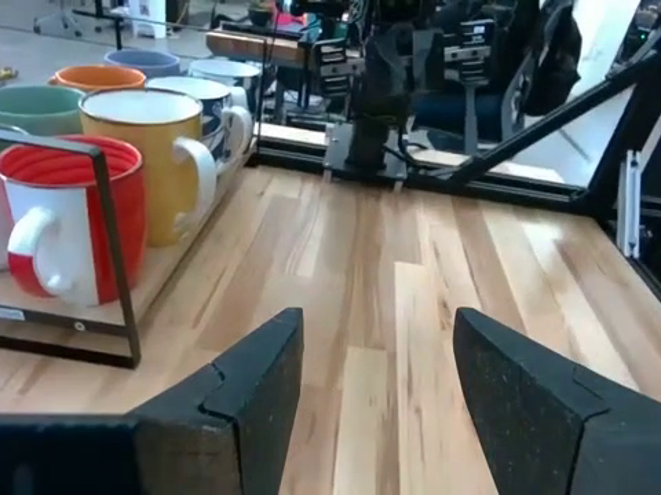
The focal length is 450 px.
Measured from the camera, the farther of the red mug near (72, 220) and the spot at pixel (223, 114) is the spot at pixel (223, 114).
Measured from the camera, the farther of the spot at pixel (426, 415) and the spot at pixel (430, 140) is the spot at pixel (430, 140).
Measured from the camera, the farther of the spot at pixel (636, 101) and the spot at pixel (215, 398) is the spot at pixel (636, 101).
